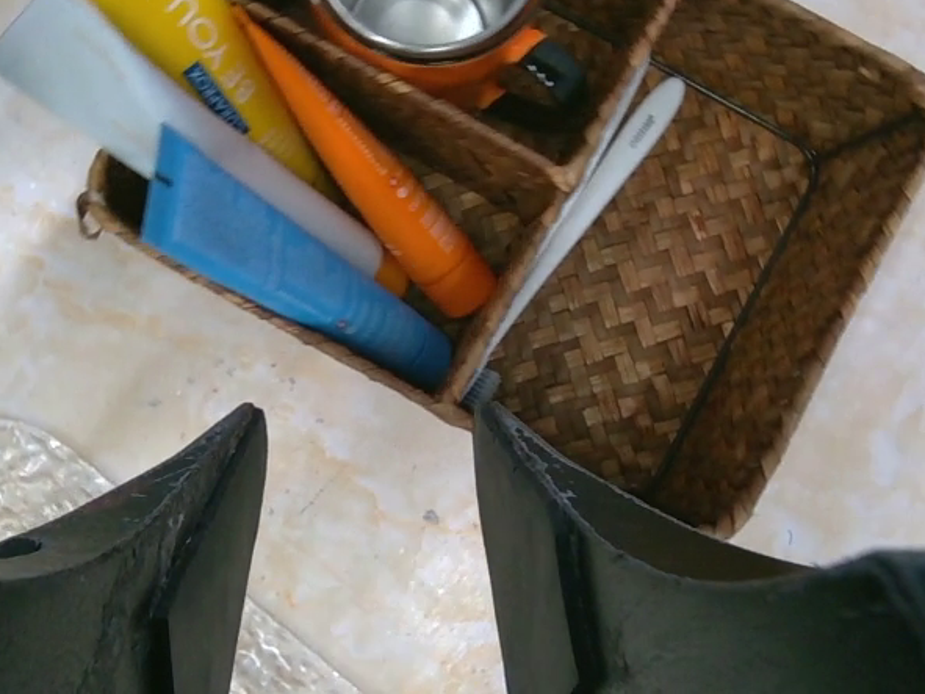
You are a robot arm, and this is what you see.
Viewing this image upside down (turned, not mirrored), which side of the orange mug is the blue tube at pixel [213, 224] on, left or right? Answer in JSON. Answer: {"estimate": "right"}
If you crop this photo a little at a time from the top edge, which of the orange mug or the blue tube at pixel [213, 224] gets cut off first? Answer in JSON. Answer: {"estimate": "the orange mug"}
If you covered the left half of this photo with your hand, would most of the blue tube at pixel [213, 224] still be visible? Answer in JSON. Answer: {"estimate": "no"}
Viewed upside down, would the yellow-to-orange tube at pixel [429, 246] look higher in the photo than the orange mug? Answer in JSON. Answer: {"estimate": "yes"}
